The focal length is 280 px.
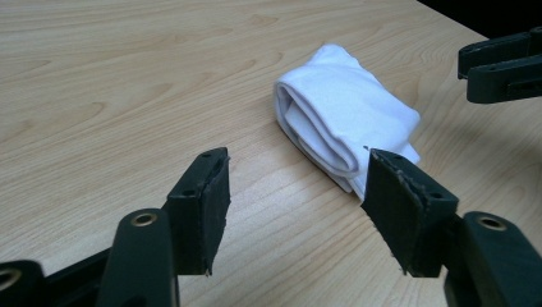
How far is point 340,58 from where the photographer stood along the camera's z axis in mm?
220

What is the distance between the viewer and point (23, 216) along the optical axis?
5.33 inches

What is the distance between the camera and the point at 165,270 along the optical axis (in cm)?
5.2

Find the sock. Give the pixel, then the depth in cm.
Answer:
[348, 124], 17.2 cm

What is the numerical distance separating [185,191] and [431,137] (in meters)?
0.230

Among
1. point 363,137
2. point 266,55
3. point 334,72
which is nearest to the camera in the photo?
point 363,137

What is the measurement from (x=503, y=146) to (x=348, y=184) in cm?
17.5

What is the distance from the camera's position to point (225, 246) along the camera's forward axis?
0.476ft

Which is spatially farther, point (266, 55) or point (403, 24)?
point (403, 24)

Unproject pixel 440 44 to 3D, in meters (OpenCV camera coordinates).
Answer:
(0.227, -0.145, 0.365)

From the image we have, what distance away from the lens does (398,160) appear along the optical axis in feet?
0.288

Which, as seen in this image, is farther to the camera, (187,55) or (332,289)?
(187,55)

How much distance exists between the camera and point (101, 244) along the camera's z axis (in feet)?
0.440

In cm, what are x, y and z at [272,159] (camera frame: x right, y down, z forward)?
(0.2, 0.4, 18.8)

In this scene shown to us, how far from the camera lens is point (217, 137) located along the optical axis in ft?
0.626

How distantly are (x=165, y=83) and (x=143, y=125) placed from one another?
0.156 feet

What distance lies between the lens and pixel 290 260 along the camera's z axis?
0.146 metres

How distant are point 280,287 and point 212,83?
16.1cm
